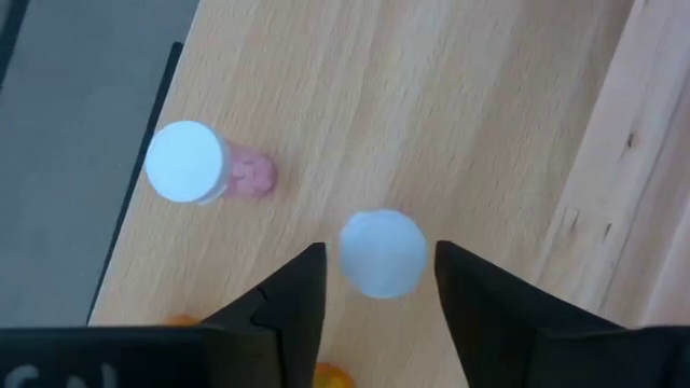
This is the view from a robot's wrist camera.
Reading the picture like a line of English text, which of the small pink translucent pill bottle located at [202, 168] or the white cap located at [382, 237] would you reach first? The small pink translucent pill bottle.
Which object has less sideways clearance from the picture's left border, the small pink translucent pill bottle located at [202, 168] or the white cap located at [382, 237]? The small pink translucent pill bottle.
